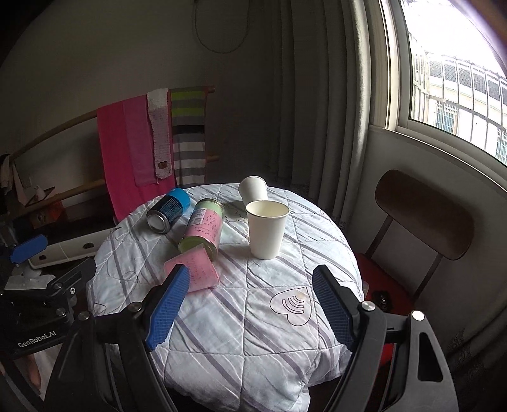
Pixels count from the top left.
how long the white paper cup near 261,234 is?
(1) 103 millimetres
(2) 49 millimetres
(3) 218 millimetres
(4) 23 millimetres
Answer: 1
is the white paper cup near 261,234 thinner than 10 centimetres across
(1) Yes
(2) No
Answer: 1
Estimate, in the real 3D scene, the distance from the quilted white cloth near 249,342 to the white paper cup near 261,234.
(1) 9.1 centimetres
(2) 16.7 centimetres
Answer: 2
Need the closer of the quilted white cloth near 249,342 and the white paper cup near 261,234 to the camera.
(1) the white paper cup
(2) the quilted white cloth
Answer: 2
